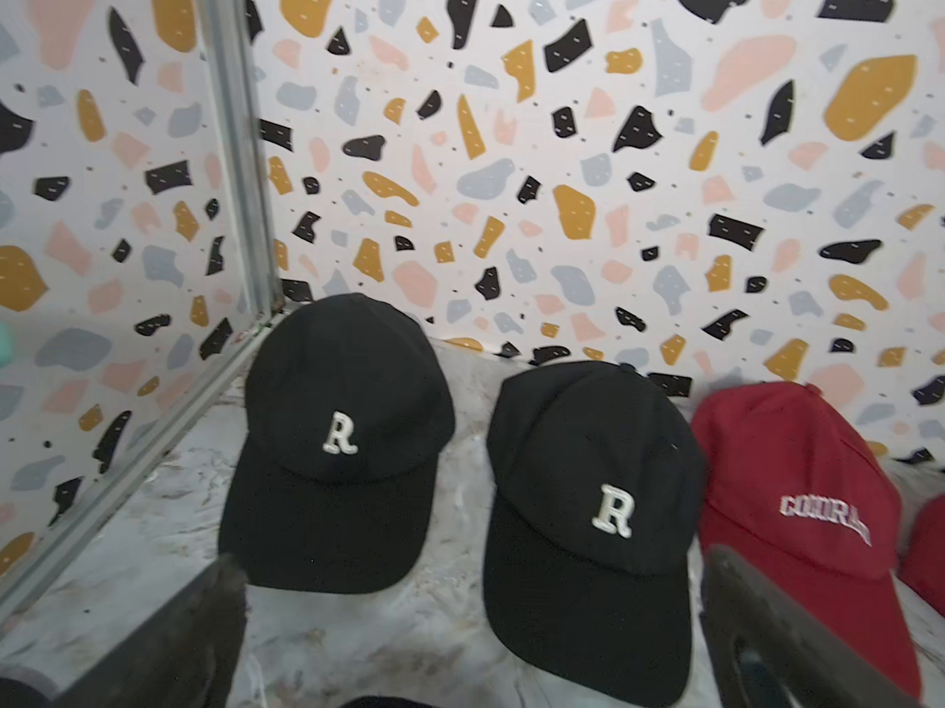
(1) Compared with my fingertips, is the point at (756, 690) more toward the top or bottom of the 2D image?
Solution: Bottom
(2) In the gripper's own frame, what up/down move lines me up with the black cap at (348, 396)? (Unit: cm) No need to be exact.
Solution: Down: 14 centimetres
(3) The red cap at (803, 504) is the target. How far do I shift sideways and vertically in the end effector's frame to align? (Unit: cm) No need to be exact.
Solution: Right: 27 centimetres, then down: 21 centimetres
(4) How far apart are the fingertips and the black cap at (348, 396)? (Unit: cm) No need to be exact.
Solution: 29 centimetres
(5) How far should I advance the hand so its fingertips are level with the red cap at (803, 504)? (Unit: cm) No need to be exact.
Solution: 20 centimetres
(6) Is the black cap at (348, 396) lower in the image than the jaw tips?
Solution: No
